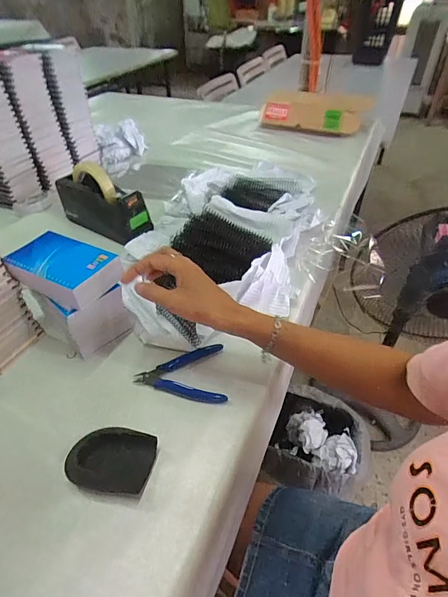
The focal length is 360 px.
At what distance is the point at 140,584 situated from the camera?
1.038ft

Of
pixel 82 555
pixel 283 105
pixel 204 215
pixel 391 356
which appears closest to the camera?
pixel 82 555

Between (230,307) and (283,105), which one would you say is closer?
(230,307)

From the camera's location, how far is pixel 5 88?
2.338 feet

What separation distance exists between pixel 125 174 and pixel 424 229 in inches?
29.57

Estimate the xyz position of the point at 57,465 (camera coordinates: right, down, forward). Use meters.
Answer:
(-0.183, 0.184, 0.398)

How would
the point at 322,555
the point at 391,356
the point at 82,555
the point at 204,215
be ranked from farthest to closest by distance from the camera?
the point at 204,215 > the point at 322,555 > the point at 391,356 > the point at 82,555

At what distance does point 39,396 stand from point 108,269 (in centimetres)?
18.5

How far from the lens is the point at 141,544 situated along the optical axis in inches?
13.39

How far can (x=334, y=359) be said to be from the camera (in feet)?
1.329

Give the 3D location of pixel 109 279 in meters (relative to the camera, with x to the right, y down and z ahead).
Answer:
(-0.148, -0.025, 0.466)

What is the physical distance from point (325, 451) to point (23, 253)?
765mm

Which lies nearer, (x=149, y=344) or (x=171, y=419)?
(x=171, y=419)

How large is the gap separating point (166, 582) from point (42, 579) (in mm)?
112

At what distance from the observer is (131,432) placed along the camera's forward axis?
39.9cm

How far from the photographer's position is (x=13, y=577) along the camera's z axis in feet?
1.060

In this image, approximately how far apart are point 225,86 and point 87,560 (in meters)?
1.910

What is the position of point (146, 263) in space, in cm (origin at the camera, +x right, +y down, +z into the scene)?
(-8.9, -4.1, 41.7)

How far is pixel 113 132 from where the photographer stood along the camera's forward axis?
971 millimetres

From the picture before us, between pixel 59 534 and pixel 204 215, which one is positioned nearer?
pixel 59 534

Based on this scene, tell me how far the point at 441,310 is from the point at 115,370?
0.662 meters

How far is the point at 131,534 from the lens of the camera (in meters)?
0.348

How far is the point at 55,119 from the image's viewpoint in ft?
2.683
